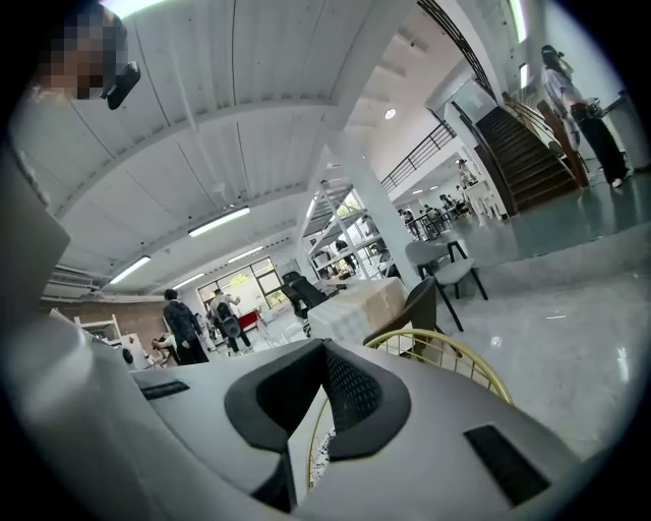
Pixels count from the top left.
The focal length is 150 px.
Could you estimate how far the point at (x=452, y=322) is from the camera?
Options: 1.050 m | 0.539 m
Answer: 1.050 m
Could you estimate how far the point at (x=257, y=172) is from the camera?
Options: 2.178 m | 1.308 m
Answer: 2.178 m
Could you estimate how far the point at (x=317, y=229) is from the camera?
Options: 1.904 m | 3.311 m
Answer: 3.311 m
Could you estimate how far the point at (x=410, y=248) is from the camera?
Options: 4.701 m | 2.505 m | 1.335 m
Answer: 1.335 m
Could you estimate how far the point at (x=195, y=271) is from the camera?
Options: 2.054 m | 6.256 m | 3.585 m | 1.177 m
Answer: 3.585 m
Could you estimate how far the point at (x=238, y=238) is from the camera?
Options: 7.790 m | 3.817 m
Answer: 3.817 m
